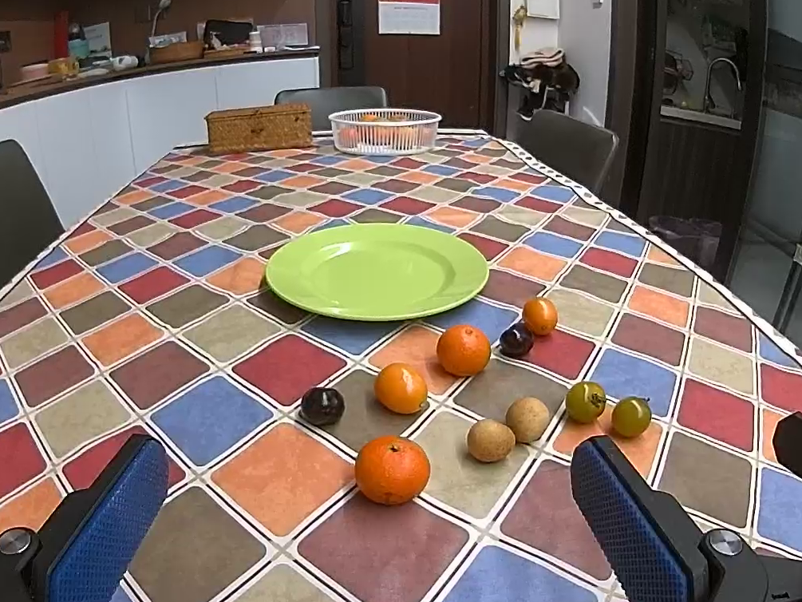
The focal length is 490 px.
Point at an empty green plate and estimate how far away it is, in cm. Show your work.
Location: (378, 272)
Opposite edges: (265, 272), (488, 272)
Size in pixels = 488 − 265 = 223 px
Real size ≈ 22.3 cm
Depth = focal length × real size / size in pixels = 490 × 22.3 / 223 = 49.0 cm
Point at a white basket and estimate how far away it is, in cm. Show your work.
Location: (384, 130)
Opposite edges: (331, 131), (437, 131)
Size in pixels = 437 − 331 = 106 px
Real size ≈ 24.2 cm
Depth = focal length × real size / size in pixels = 490 × 24.2 / 106 = 111.9 cm
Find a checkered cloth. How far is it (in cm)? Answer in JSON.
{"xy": [294, 596], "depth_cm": 20.7}
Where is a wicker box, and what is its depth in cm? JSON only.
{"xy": [258, 128], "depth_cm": 111.3}
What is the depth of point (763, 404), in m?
0.306
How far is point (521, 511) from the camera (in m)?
0.250
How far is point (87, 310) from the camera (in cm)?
45.7
